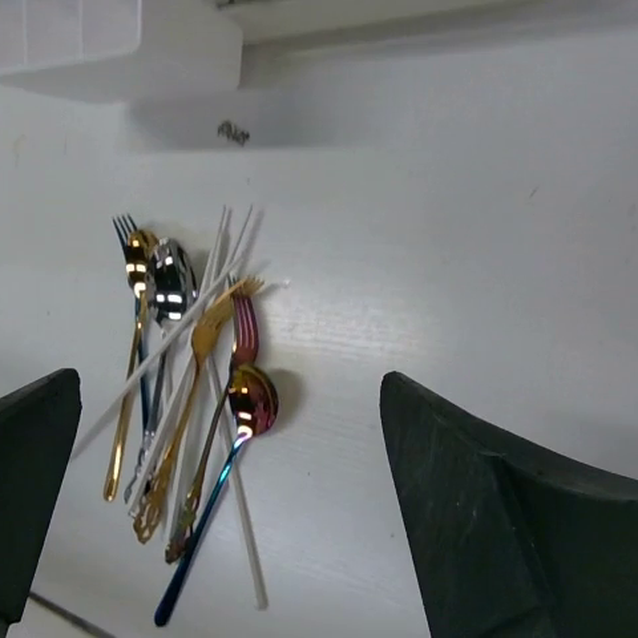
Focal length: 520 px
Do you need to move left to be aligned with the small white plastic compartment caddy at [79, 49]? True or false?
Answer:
True.
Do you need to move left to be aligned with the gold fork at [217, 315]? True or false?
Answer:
True.
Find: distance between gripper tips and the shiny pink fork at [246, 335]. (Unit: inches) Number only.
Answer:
7.9
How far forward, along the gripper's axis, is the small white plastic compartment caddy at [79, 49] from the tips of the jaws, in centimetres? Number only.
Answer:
21.2
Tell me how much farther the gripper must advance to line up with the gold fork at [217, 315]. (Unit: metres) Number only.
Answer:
0.151
